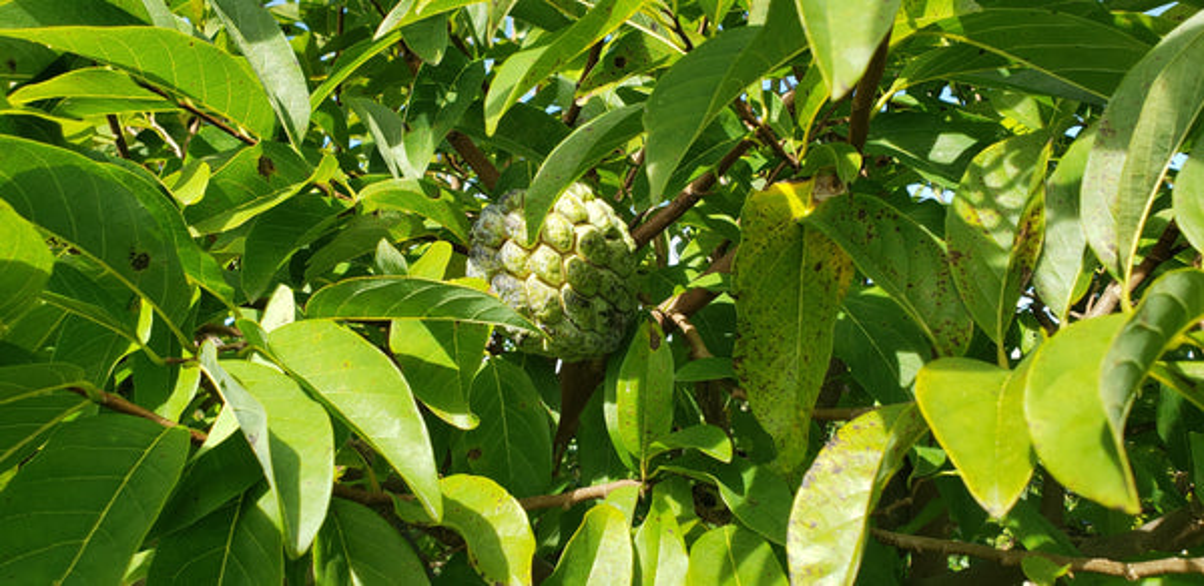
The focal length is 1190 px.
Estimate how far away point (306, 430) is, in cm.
37.9
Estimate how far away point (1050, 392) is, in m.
0.30
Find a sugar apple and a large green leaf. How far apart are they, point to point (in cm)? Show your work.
Sugar apple: pixel (560, 271), depth ≈ 60.3 cm
Large green leaf: pixel (785, 314), depth ≈ 45.3 cm
Difference in the image plane ≈ 9.3 cm
Depth difference = 60.3 - 45.3 = 15.0 cm
Straight-line distance = √(difference in the image plane² + depth difference²) = √(9.3² + 15.0²) = 17.6 cm
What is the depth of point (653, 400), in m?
0.53
